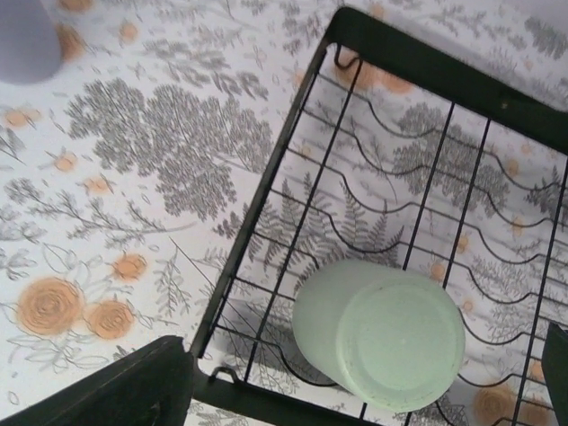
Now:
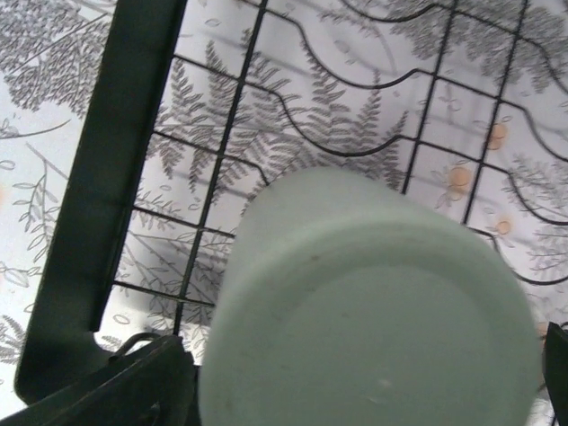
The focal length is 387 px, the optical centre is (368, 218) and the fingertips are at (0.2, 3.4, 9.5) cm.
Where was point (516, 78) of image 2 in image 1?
[474, 207]
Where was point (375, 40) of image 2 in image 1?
[385, 183]
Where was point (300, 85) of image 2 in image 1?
[337, 207]
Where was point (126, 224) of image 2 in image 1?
[229, 289]
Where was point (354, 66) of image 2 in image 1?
[372, 197]
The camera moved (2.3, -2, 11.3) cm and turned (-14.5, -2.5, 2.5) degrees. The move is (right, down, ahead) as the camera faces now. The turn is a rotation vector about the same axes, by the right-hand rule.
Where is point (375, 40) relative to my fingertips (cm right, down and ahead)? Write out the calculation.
In image 1: (385, 183)
Lens distortion: small
Without the rotation = (385, 183) rotated by (14.5, 2.5, -2.5) degrees = (400, 78)
Disparity in y = 78 − 40 = 38 px
Pixels from centre = 78 − 218 = -140 px
Depth = (focal length × move down − pixels from centre × move ahead) / disparity = (387 × (-2) − (-140) × 11.3) / 38 = (-774 − (-1582)) / 38 = 808 / 38 = 21.3 cm
Right of the camera = (x − centre x) × depth / focal length = (375 − 368) × 21.3 / 387 = 0.4 cm
Down from the camera = (y − centre y) × depth / focal length = (40 − 218) × 21.3 / 387 = -9.8 cm
Offset = (right, down, depth) − fingertips = (0.4, -9.8, 21.3) − (0.2, 3.4, 9.5) = (0.2, -13.2, 11.8) cm
Between the fingers? no
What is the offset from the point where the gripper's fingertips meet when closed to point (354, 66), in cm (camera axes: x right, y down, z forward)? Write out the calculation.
In image 1: (372, 197)
Lens distortion: small
Without the rotation = (372, 197) rotated by (14.5, 2.5, -2.5) degrees = (386, 95)
Disparity in x = 386 − 354 = 32 px
Pixels from centre = 386 − 368 = 18 px
Depth = (focal length × move right − pixels from centre × move ahead) / disparity = (387 × 2.3 − 18 × 11.3) / 32 = (890.1 − 203.4) / 32 = 686.7 / 32 = 21.5 cm
Right of the camera = (x − centre x) × depth / focal length = (354 − 368) × 21.5 / 387 = -0.8 cm
Down from the camera = (y − centre y) × depth / focal length = (66 − 218) × 21.5 / 387 = -8.4 cm
Offset = (right, down, depth) − fingertips = (-0.8, -8.4, 21.5) − (0.2, 3.4, 9.5) = (-1.0, -11.8, 12.0) cm
Between the fingers? no
